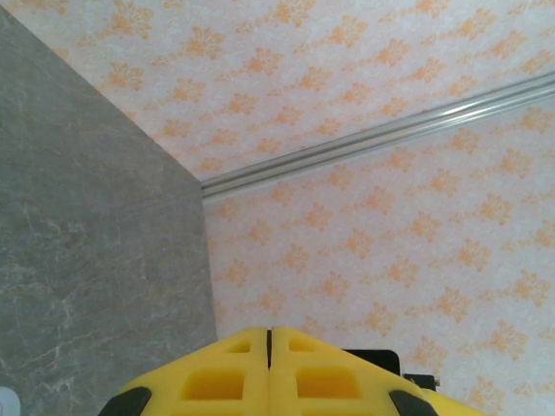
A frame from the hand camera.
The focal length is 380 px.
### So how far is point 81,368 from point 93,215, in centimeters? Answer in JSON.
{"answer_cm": 16.7}

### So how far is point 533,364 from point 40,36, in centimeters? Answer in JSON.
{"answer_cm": 81.9}

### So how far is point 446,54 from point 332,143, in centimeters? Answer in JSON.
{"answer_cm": 25.7}

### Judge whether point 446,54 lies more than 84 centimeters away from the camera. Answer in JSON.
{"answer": false}

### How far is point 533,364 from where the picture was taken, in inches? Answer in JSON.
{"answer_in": 23.4}

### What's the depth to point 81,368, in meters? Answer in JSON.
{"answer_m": 0.360}

